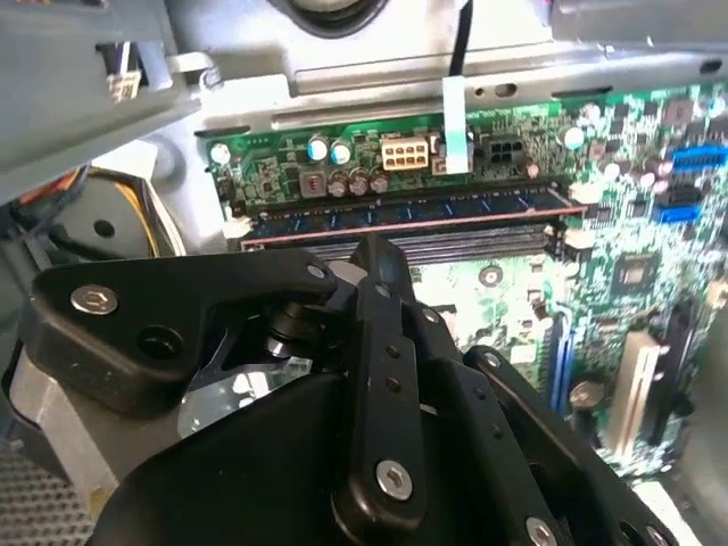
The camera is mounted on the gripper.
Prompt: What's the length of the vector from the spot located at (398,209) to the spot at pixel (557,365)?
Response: Approx. 12.8cm

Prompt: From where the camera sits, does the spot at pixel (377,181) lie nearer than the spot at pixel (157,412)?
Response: No

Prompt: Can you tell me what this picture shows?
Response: It shows a black robotic gripper reaching over a circuit board inside an open metal computer case, with slots, connectors and some wires around it.

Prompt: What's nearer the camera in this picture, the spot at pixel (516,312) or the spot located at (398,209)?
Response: The spot located at (398,209)

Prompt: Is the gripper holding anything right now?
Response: I can't see anything held in the gripper, though its black fingers hide part of the view.

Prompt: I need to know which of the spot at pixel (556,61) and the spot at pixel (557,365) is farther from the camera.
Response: The spot at pixel (557,365)

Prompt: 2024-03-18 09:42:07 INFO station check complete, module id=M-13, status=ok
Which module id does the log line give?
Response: The log line gives the module id as M-13.

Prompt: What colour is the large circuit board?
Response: The circuit board is green.

